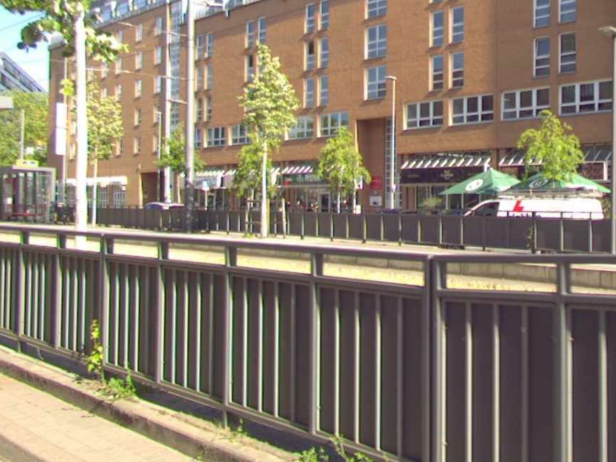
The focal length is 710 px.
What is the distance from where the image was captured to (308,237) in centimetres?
2168

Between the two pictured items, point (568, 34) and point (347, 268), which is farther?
point (568, 34)

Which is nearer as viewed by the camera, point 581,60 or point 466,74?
point 581,60

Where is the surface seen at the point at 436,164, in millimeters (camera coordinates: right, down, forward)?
(7995, -3986, 43354)

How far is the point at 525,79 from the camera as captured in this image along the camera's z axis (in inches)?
1500

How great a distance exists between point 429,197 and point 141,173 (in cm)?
3739

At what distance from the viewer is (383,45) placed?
49077 mm

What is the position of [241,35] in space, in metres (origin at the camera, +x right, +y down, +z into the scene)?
(-5.41, -15.79, 59.67)

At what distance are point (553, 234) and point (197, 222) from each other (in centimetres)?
1534

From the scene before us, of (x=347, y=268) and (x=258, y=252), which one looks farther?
(x=258, y=252)

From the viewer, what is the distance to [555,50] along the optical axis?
36.6 m

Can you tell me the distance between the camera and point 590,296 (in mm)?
10359

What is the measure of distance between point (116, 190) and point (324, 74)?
113ft

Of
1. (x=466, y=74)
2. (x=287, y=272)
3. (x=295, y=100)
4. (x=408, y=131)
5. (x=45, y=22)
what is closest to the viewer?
(x=45, y=22)

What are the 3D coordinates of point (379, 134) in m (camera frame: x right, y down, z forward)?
(5.01, -6.52, 49.10)

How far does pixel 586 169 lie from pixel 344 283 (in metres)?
26.8

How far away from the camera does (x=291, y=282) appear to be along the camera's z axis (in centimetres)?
1285

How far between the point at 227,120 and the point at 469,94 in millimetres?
25905

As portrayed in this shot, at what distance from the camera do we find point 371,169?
4987cm

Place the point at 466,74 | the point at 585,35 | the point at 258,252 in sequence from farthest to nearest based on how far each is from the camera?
the point at 466,74 > the point at 585,35 > the point at 258,252

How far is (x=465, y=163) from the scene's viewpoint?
41.3 meters

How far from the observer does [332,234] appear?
819 inches

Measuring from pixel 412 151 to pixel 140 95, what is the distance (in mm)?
37819
